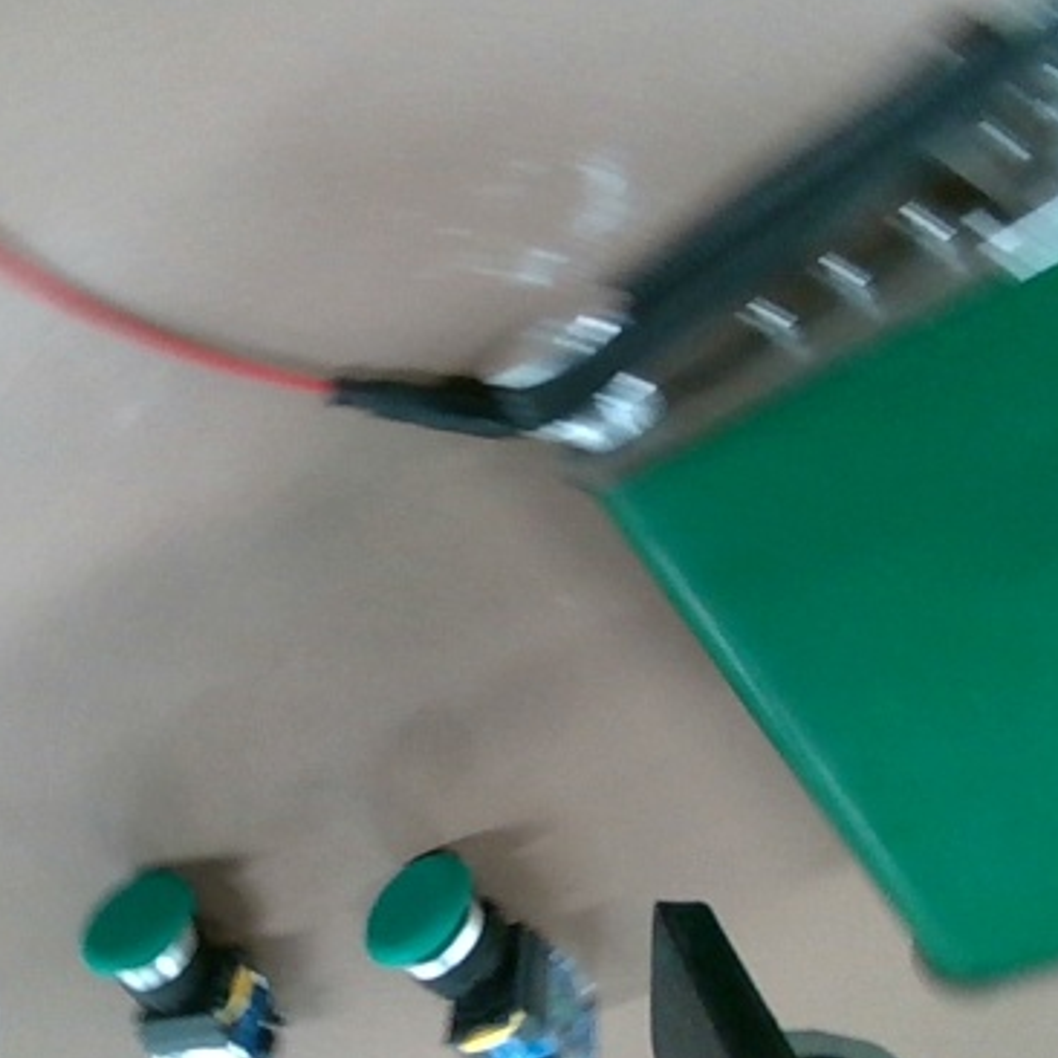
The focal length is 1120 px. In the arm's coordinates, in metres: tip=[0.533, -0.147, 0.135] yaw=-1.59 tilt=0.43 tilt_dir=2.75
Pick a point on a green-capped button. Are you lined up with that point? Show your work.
Green-capped button: pixel (420, 914)
Going straight down, the gripper lands at: (449, 487)
Offset right in the picture ≈ -0.005 m
Offset up in the picture ≈ -0.129 m
Picture right, in the arm's axes = (cos(yaw), sin(yaw)) = (cos(-1.59), sin(-1.59)) = (-0.019, -1.000)
Picture up, in the arm's axes = (-sin(yaw), cos(yaw)) = (1.000, -0.019)
Move = offset right * picture right + offset up * picture up = -0.005 * (-0.019, -1.000) + (-0.129) * (1.000, -0.019) = (-0.129, 0.007) m
New position = tip + move = (0.533, -0.147) + (-0.129, 0.007) = (0.404, -0.140) m
Length of the move = sqrt((-0.129)^2 + 0.007^2) = 0.129 m
Lined up (within 0.02 m)? 0.129 >= 0.02, so no
